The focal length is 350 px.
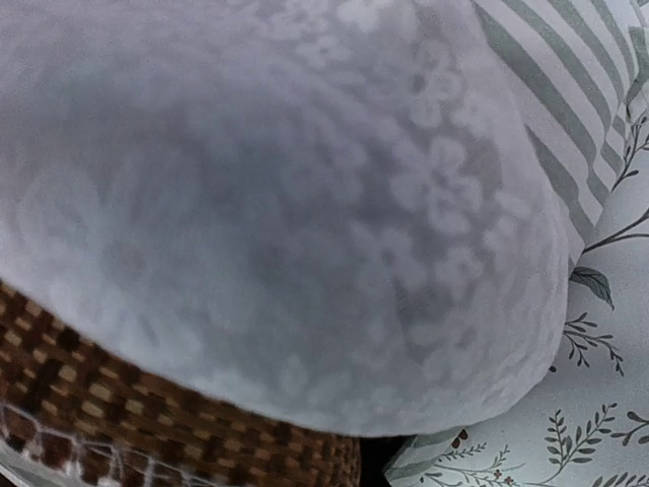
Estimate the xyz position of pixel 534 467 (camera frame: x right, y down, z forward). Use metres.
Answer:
(0.089, 0.096, 0.107)

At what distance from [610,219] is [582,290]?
35 mm

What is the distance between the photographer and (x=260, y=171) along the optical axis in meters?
0.048

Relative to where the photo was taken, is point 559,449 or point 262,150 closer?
point 262,150

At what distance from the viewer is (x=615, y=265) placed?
0.369 ft

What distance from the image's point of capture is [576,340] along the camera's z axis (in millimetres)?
116

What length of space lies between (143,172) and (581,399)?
0.162 metres

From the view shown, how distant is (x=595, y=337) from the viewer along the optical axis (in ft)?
0.360

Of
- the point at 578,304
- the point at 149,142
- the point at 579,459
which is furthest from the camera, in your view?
the point at 578,304

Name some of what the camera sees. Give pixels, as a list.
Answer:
- lace curtain [305, 203]

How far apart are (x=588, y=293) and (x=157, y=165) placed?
0.159 m

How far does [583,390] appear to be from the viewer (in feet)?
0.347

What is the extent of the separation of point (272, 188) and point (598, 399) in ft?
0.479

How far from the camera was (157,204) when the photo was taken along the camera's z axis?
0.144 feet

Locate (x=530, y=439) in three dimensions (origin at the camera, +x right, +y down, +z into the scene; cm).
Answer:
(8.8, 8.5, 11.4)

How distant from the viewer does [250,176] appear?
4.7 centimetres

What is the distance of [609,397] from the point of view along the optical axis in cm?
9.6
